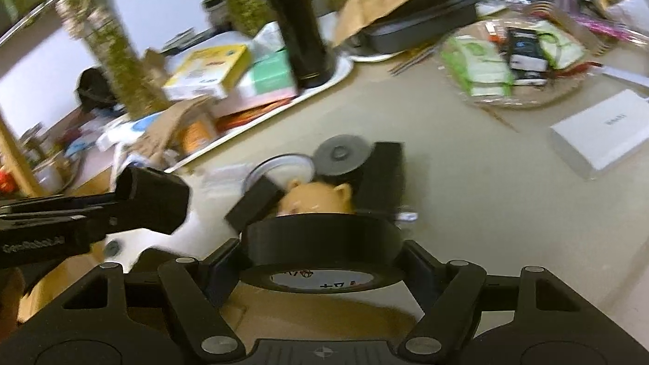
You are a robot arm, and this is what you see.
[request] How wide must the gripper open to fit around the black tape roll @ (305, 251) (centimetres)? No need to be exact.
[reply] About 5 centimetres
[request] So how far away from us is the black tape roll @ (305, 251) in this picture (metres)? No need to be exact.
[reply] About 0.11 metres
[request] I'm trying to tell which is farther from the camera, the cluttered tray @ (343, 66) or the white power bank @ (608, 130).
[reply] The cluttered tray
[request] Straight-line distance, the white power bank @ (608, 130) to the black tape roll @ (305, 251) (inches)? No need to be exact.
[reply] About 14 inches
